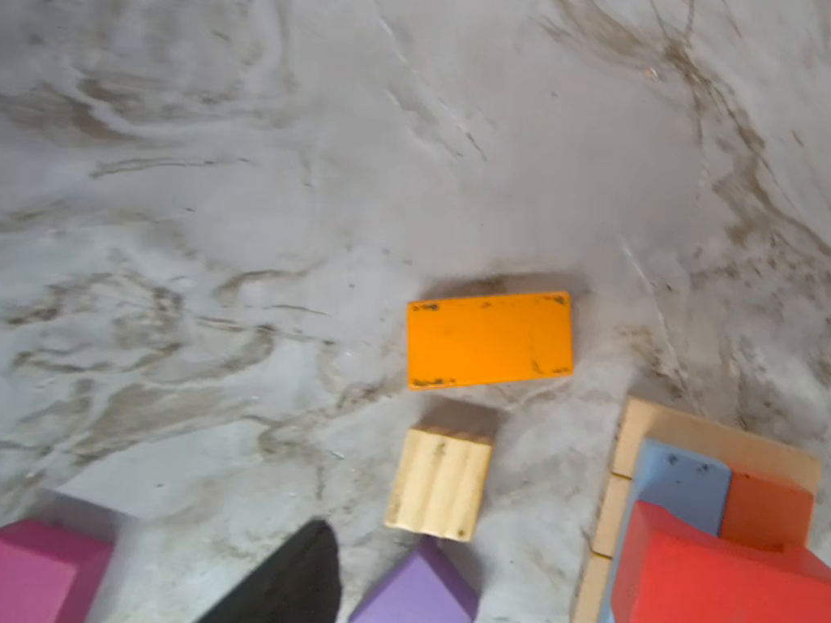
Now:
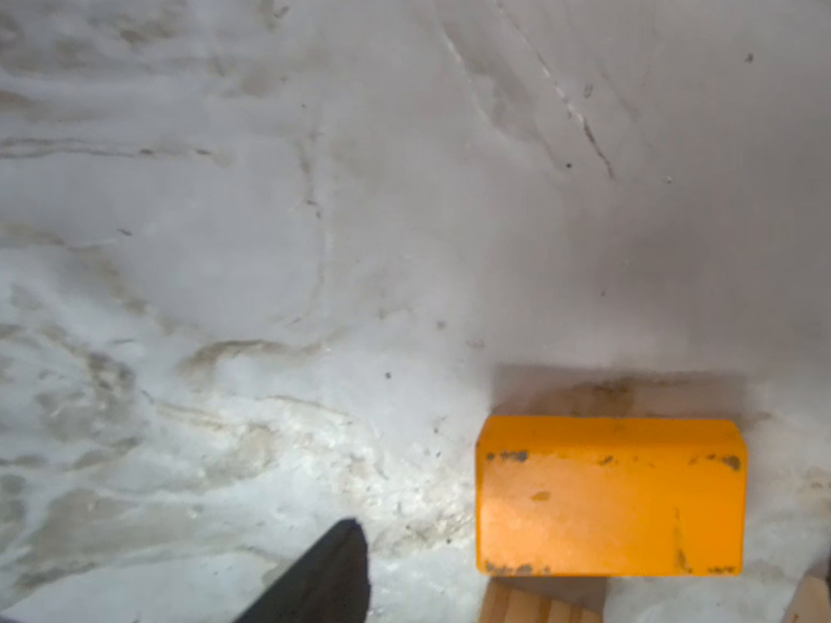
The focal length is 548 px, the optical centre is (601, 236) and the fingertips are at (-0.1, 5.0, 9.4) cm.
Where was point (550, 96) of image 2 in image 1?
[447, 119]
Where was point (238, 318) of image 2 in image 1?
[257, 257]
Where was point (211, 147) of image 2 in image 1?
[249, 157]
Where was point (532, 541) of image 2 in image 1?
[442, 362]
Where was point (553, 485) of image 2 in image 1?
[454, 324]
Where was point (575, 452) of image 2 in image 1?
[466, 302]
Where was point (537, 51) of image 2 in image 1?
[439, 97]
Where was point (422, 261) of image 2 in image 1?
[374, 214]
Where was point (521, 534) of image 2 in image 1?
[436, 358]
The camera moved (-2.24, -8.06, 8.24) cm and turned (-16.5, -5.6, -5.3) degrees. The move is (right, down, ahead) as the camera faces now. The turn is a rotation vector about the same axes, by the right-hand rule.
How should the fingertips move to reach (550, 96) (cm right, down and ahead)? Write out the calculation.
Same point in image 1: (447, 119)
Lens distortion: small
Corrected for the turn = (447, 119) rotated by (16.5, 5.6, 5.3) degrees = (510, -70)
Parallax in y = -70 - 96 = -166 px
Pixels from centre = -70 - 236 = -306 px
Depth = (focal length * move down - pixels from centre * move ahead) / parallax = (548 * (-8.06) - (-306) * 8.24) / (-166) = (-4416.88 - (-2521.44)) / (-166) = -1895.44 / (-166) = 11.4 cm
Right of the camera: about -1.1 cm
Down from the camera: about -2.7 cm
From the fingertips = (right, down, depth) - fingertips = (-1.1, -2.7, 11.4) - (-0.1, 5.0, 9.4) = (-1.0, -7.7, 2.0) cm
Between the fingers? no
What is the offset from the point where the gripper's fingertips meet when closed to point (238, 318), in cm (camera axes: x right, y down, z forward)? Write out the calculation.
Same point in image 1: (257, 257)
Lens distortion: small
Corrected for the turn = (257, 257) rotated by (16.5, 5.6, 5.3) degrees = (323, 70)
Parallax in y = 70 - 318 = -248 px
Pixels from centre = 70 - 236 = -166 px
Depth = (focal length * move down - pixels from centre * move ahead) / parallax = (548 * (-8.06) - (-166) * 8.24) / (-248) = (-4416.88 - (-1367.84)) / (-248) = -3049.04 / (-248) = 12.3 cm
Right of the camera = (x - centre x) * depth / focal length = (238 - 601) * 12.3 / 548 = -8.1 cm
Down from the camera = (y - centre y) * depth / focal length = (318 - 236) * 12.3 / 548 = 1.8 cm
From the fingertips = (right, down, depth) - fingertips = (-8.1, 1.8, 12.3) - (-0.1, 5.0, 9.4) = (-8.0, -3.2, 2.9) cm
Between the fingers? no
